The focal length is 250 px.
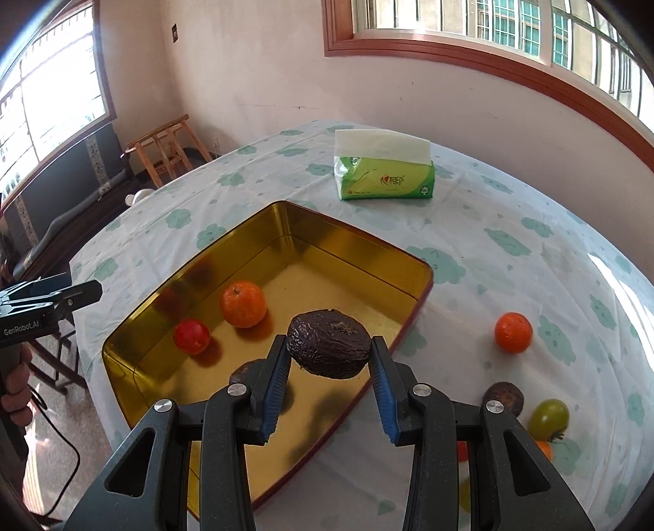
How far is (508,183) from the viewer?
375 mm

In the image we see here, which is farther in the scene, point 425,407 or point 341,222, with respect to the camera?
point 341,222

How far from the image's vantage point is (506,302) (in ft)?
0.690

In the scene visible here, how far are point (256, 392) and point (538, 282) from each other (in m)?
0.313

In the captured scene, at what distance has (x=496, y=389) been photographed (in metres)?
0.142

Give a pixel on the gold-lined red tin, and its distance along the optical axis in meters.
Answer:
(347, 249), 0.240 meters

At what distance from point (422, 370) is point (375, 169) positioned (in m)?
0.243

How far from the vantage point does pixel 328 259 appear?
0.259 m

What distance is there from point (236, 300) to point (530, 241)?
373 millimetres

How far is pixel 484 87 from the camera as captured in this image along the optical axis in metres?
0.444

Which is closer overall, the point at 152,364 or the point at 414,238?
the point at 152,364

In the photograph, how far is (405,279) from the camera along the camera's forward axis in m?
0.212

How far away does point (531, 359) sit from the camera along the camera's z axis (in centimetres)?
16.7

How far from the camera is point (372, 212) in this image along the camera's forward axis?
311 mm

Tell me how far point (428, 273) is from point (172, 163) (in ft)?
4.786

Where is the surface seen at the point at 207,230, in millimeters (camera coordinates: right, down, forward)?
(-163, -63, 310)

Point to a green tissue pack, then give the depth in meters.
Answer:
[384, 176], 0.301 meters

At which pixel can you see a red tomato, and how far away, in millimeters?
(191, 336), 179 millimeters

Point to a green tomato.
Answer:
(548, 416)

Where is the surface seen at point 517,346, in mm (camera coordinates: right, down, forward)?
(158, 58, 161)

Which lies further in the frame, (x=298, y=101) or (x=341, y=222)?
(x=298, y=101)

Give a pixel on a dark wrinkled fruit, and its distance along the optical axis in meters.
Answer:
[327, 333], 0.106 meters
